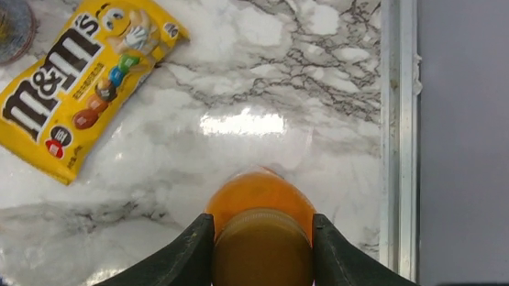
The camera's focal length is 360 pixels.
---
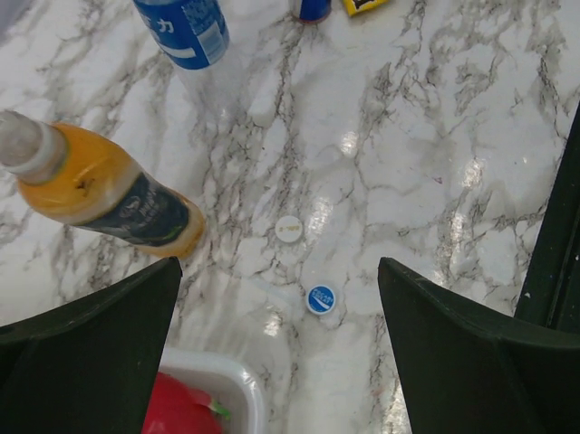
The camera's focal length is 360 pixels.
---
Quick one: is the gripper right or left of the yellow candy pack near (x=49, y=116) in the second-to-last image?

right

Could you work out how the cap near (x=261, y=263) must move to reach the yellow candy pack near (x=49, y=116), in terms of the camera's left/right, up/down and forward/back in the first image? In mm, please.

left 128, then up 63, then forward 89

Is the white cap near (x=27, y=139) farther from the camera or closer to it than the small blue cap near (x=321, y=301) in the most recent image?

closer

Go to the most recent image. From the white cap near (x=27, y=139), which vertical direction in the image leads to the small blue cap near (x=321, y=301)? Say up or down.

down

